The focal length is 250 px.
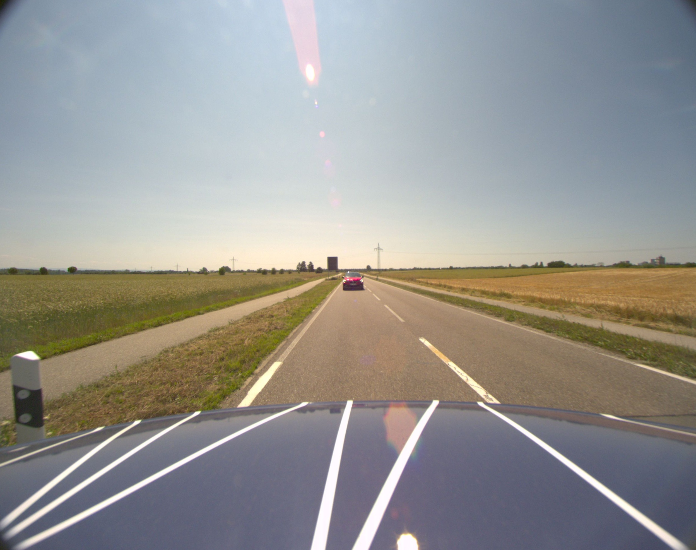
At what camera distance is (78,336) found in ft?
28.2

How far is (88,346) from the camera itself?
724 centimetres

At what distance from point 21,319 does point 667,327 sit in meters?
21.6

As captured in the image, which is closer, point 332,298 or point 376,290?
point 332,298

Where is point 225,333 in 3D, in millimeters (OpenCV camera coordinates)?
(-3677, 1763, 7660)

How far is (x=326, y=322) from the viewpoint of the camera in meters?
8.54

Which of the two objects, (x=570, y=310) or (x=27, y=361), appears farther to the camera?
(x=570, y=310)

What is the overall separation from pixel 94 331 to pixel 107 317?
69 cm

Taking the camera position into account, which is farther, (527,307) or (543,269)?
(543,269)

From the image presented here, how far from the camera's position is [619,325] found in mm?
9746

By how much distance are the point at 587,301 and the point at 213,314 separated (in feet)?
61.9

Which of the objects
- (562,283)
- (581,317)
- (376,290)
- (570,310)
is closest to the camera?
(581,317)

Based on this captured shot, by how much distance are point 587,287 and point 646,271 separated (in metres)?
47.2

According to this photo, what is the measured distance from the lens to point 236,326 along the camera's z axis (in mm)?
8894

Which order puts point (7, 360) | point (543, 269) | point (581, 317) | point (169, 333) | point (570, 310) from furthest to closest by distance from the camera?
point (543, 269) > point (570, 310) > point (581, 317) > point (169, 333) > point (7, 360)

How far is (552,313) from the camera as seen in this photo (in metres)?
12.5

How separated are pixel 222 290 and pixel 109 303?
7.94m

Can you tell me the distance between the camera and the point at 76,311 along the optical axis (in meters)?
9.21

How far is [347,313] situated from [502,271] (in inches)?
2903

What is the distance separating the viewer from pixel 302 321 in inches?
342

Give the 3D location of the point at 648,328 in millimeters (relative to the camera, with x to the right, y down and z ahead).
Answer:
(10621, 1875, 8868)

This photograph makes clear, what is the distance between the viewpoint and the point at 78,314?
8767 mm

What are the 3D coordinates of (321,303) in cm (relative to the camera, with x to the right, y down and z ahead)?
(-143, 152, 1376)
